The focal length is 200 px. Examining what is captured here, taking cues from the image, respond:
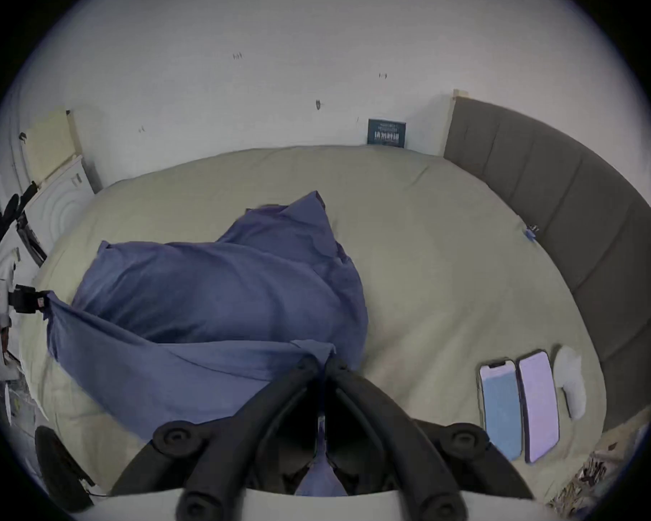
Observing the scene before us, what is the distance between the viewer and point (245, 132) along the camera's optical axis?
2.556ft

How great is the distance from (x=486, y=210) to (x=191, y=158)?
1.235 meters

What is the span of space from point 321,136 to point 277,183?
19.37 inches

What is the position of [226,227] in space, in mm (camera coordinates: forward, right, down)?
(364, -192, -64)

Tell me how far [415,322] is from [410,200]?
297 mm

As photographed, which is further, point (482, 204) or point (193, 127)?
point (193, 127)

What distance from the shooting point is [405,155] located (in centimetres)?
68.1

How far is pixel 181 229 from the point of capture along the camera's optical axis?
36.9 centimetres

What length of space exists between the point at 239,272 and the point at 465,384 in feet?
0.945

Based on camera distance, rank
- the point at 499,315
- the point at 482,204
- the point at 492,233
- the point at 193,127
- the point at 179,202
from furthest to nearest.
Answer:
the point at 193,127, the point at 179,202, the point at 482,204, the point at 492,233, the point at 499,315

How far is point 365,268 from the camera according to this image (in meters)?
0.289

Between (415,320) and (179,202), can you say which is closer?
(415,320)

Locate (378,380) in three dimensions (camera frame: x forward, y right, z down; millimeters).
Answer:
(186, 56, 126)

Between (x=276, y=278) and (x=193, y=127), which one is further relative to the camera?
(x=193, y=127)

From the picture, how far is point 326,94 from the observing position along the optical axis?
678mm

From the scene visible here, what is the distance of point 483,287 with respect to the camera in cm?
25.3

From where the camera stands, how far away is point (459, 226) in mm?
352

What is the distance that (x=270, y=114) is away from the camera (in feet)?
2.398

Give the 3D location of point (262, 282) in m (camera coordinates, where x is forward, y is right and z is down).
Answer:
(0.203, -0.064, 0.022)

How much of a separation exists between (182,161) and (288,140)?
59.1 centimetres

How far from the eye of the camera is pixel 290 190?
46.2cm

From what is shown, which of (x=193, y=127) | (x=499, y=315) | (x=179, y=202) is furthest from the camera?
(x=193, y=127)

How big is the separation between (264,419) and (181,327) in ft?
0.605
